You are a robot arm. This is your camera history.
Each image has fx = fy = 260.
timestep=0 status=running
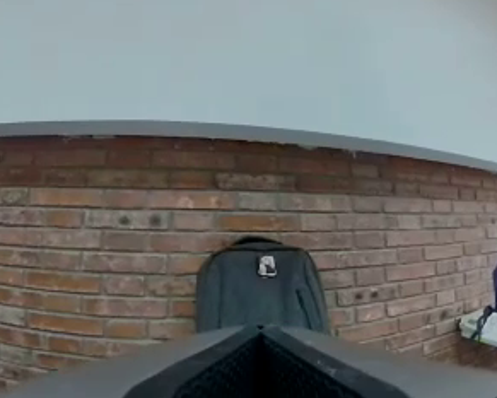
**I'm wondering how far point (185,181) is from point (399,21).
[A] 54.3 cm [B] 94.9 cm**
B

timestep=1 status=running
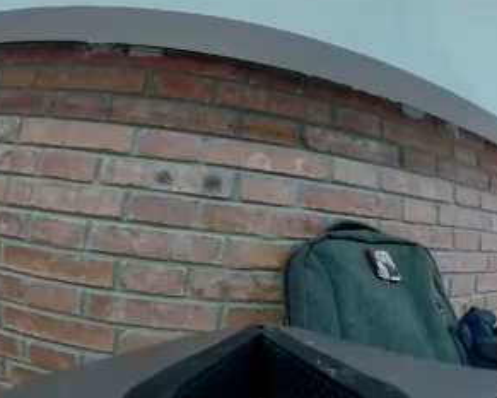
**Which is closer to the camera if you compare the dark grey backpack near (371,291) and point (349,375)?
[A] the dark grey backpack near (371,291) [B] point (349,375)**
B

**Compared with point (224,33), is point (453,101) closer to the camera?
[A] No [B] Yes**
A

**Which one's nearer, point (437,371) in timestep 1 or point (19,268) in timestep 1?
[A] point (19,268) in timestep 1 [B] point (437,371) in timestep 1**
B

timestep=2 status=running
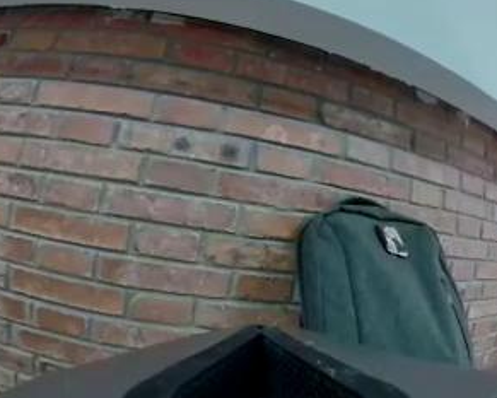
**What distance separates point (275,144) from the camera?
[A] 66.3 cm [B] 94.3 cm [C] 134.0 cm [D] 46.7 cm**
D

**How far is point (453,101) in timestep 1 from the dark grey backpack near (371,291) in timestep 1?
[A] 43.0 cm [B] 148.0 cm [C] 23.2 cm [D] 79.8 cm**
A

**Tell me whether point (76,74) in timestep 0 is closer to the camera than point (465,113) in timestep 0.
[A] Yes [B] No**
A

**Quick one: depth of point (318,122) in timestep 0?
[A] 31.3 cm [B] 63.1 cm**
B

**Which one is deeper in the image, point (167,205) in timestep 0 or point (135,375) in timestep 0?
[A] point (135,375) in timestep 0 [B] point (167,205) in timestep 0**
B

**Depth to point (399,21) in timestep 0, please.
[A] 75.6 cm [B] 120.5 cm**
A

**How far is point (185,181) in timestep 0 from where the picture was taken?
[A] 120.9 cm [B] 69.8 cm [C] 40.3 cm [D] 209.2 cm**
B

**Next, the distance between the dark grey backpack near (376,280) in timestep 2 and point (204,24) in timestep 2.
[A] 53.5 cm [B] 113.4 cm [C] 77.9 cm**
A

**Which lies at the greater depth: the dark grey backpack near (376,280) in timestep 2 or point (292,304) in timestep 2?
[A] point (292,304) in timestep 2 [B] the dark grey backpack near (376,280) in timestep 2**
A

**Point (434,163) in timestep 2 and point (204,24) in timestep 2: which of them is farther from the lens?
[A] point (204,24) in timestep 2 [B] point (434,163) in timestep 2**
B

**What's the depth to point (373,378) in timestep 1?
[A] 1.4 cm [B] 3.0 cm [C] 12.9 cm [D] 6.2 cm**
D

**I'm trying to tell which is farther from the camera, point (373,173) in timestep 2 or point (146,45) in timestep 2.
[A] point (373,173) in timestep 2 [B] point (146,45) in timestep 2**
A

